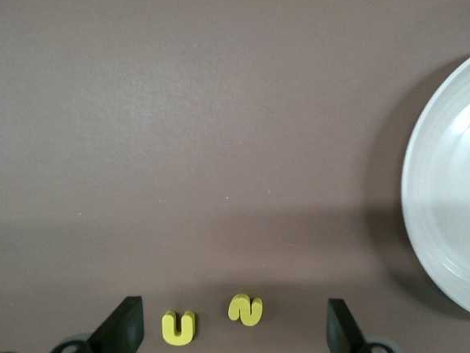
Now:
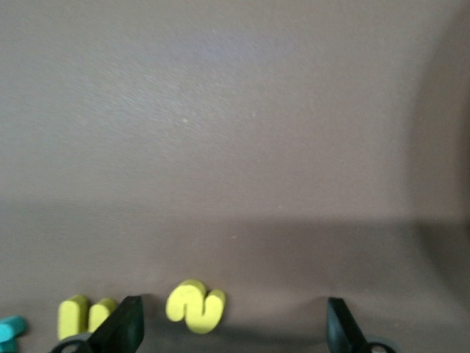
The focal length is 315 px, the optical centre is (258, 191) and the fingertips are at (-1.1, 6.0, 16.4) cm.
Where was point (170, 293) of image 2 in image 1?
[229, 303]
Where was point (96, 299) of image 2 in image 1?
[181, 312]
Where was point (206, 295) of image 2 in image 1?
[251, 302]
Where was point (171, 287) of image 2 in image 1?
[229, 299]
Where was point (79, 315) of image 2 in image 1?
[174, 324]
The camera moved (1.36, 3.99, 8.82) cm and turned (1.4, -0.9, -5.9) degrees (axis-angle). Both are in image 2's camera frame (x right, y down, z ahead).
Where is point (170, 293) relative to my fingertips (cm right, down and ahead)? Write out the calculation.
Same point in image 1: (229, 303)
Lens distortion: small
Without the rotation = (229, 303) rotated by (-1.4, 0.9, 5.9) degrees = (222, 308)
Disparity in x = 222 − 170 = 52 px
Pixels from centre = 222 − 258 = -36 px
Depth = (focal length × move right − pixels from centre × move ahead) / disparity = (315 × 1.36 − (-36) × 8.82) / 52 = (428.4 − (-317.52)) / 52 = 745.92 / 52 = 14.3 cm
Right of the camera = (x − centre x) × depth / focal length = (170 − 258) × 14.3 / 315 = -4.0 cm
Down from the camera = (y − centre y) × depth / focal length = (293 − 191) × 14.3 / 315 = 4.6 cm
Offset = (right, down, depth) − fingertips = (-4.0, 4.6, 14.3) − (-1.1, 6.0, 16.4) = (-2.9, -1.4, -2.1) cm
Between the fingers? maybe
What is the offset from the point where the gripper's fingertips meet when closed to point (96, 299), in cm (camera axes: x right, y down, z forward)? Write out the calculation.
Same point in image 1: (181, 312)
Lens distortion: small
Without the rotation = (181, 312) rotated by (-1.4, 0.9, 5.9) degrees = (173, 312)
Disparity in x = 173 − 96 = 77 px
Pixels from centre = 173 − 258 = -85 px
Depth = (focal length × move right − pixels from centre × move ahead) / disparity = (315 × 1.36 − (-85) × 8.82) / 77 = (428.4 − (-749.7)) / 77 = 1178.1 / 77 = 15.3 cm
Right of the camera = (x − centre x) × depth / focal length = (96 − 258) × 15.3 / 315 = -7.9 cm
Down from the camera = (y − centre y) × depth / focal length = (299 − 191) × 15.3 / 315 = 5.2 cm
Offset = (right, down, depth) − fingertips = (-7.9, 5.2, 15.3) − (-1.1, 6.0, 16.4) = (-6.8, -0.8, -1.1) cm
Between the fingers? no
